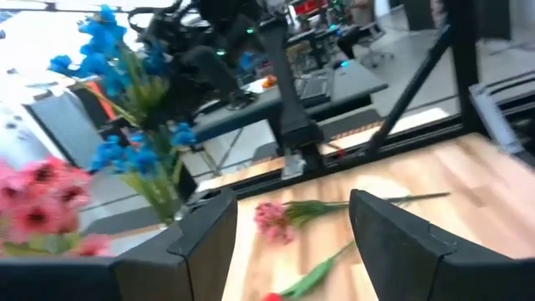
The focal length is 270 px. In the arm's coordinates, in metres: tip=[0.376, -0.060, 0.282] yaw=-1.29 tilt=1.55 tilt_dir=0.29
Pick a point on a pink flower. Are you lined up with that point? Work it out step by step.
Pink flower: pixel (272, 221)
Going straight down, the gripper lands: below the picture
Offset right in the picture ~ -0.096 m
Offset up in the picture ~ 0.345 m
Picture right, in the arm's axes = (cos(yaw), sin(yaw)) = (cos(-1.29), sin(-1.29)) = (0.277, -0.961)
Picture up, in the arm's axes = (-sin(yaw), cos(yaw)) = (0.961, 0.277)
Move = offset right * picture right + offset up * picture up = -0.096 * (0.277, -0.961) + 0.345 * (0.961, 0.277) = (0.305, 0.188) m
New position = tip + move = (0.376, -0.060) + (0.305, 0.188) = (0.681, 0.128) m
Length of the move = sqrt(0.305**2 + 0.188**2) = 0.358 m
Lined up (within 0.02 m)? 0.358 >= 0.02, so no
